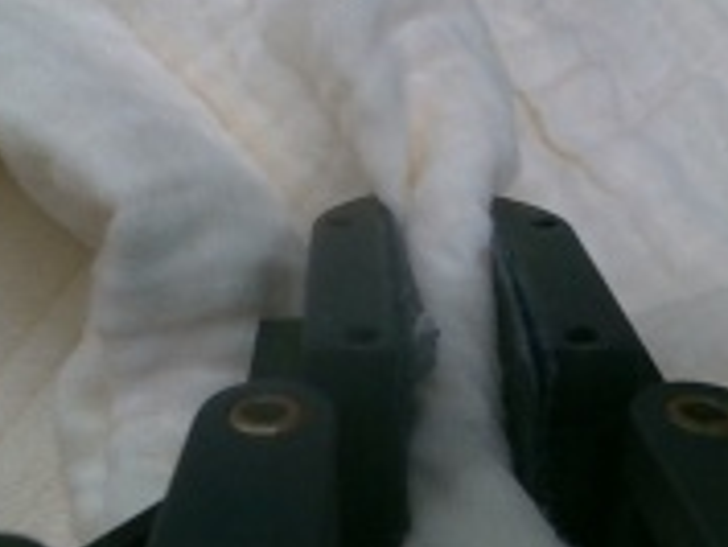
camera to point <14, 269> distance pls
(A) 7.5 cm (B) 5.3 cm (C) 10.7 cm (D) 3.7 cm
(C)

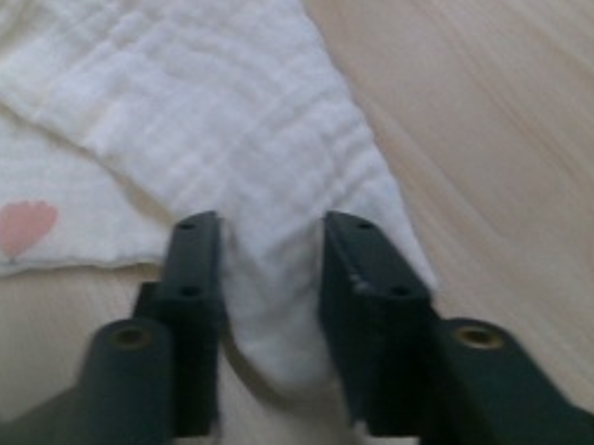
camera to the cloth at pixel <176, 84> distance pls
(A) 68.6 cm (B) 10.8 cm (C) 19.9 cm (D) 37.0 cm
(B)

